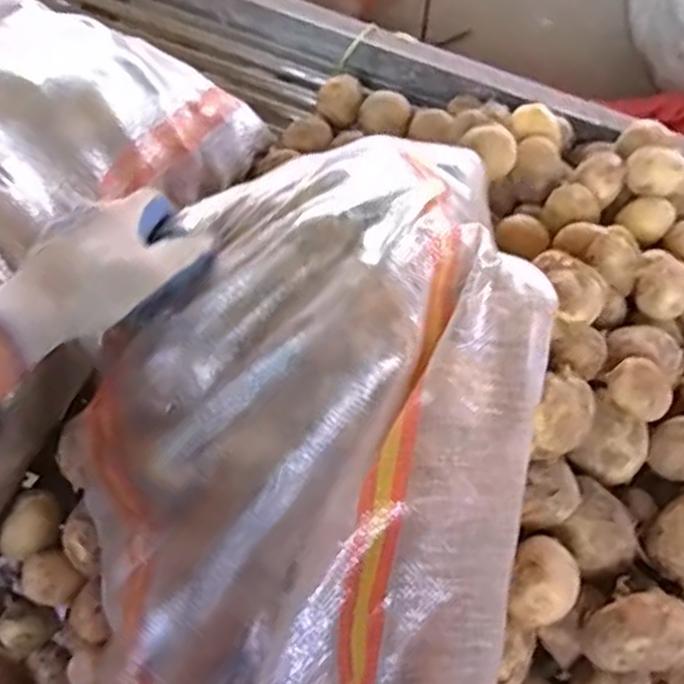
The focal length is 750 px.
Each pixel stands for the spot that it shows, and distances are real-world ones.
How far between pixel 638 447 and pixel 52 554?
486 millimetres

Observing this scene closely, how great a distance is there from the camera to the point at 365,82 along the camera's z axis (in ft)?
3.11

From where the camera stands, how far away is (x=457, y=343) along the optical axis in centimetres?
50.8

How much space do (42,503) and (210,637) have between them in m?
0.21

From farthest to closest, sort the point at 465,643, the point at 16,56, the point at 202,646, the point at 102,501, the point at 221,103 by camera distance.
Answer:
the point at 221,103 → the point at 16,56 → the point at 102,501 → the point at 202,646 → the point at 465,643

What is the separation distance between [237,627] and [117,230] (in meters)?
0.28

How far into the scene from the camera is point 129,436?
1.693ft

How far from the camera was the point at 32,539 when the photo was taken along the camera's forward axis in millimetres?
610

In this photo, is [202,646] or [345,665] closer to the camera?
[345,665]

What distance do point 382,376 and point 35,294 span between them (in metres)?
0.22

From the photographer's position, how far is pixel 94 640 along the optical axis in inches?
22.81

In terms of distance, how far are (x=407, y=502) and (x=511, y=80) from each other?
0.62m

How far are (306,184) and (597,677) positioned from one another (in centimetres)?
41.9

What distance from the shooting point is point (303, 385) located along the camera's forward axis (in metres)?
0.51

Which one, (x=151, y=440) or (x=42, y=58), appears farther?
(x=42, y=58)

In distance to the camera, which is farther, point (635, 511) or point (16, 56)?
point (16, 56)

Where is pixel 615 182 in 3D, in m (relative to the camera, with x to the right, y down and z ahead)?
(0.269, -0.152, 0.768)

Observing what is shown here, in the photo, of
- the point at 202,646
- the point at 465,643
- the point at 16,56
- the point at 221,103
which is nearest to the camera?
the point at 465,643

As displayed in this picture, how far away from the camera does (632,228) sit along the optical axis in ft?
2.49

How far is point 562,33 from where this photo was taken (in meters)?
2.03

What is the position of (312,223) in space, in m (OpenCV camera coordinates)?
(-0.020, -0.078, 0.535)

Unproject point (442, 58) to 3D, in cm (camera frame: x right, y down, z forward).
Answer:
(11.4, -31.5, 90.5)

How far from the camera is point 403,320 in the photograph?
0.49 metres
